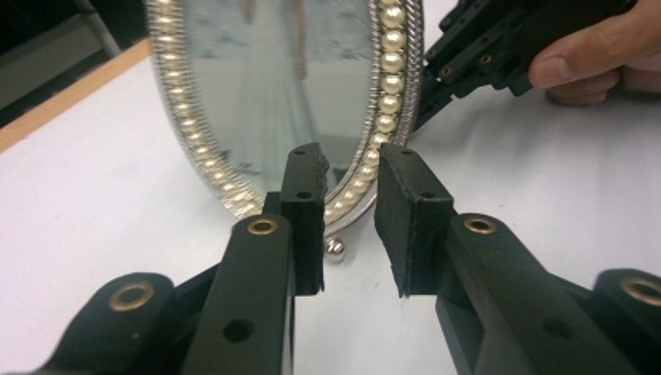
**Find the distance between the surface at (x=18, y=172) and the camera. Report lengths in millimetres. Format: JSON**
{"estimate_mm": 281}

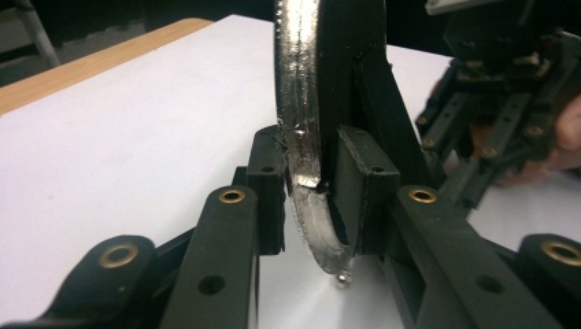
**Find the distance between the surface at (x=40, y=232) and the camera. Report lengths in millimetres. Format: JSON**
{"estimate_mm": 186}

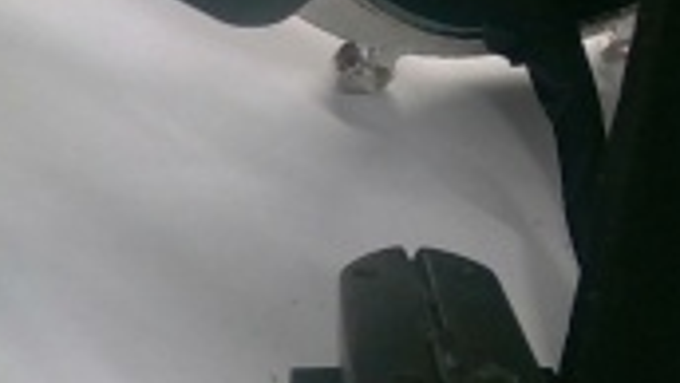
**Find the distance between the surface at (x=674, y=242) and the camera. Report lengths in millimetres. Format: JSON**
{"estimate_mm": 91}

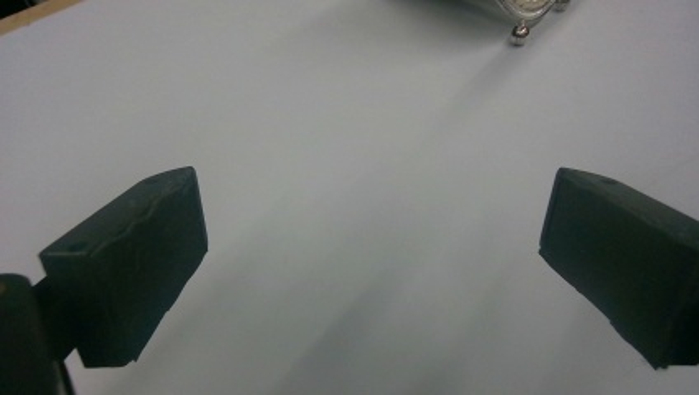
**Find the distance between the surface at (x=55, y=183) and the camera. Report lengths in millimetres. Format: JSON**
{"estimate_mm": 185}

